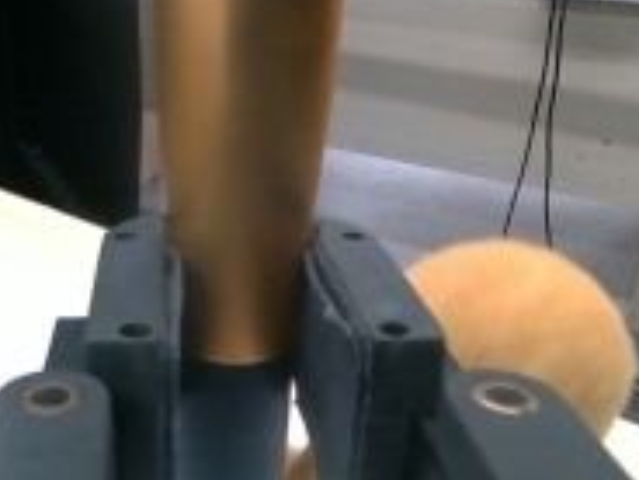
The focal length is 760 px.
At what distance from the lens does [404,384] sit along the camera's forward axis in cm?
7.6

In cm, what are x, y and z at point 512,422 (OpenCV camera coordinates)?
(1.6, 1.6, 7.0)

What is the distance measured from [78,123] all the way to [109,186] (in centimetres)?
14.1

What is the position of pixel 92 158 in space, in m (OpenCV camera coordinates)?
(-0.445, -0.161, 1.429)

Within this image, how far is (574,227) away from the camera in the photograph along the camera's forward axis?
147.9 cm

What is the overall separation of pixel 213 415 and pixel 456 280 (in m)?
0.065

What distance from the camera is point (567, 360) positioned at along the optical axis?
0.132 m

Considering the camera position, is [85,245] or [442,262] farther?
[85,245]

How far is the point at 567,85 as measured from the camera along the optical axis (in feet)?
4.303

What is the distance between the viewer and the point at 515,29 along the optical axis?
130.2 cm

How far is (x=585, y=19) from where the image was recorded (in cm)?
125.2

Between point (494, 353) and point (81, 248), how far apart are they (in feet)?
1.323

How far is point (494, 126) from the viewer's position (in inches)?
54.97

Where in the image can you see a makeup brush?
[248, 165]

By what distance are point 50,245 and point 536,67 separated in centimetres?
101.8

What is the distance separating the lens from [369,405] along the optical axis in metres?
0.077

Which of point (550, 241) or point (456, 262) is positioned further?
point (550, 241)

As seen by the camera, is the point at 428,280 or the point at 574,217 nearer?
the point at 428,280
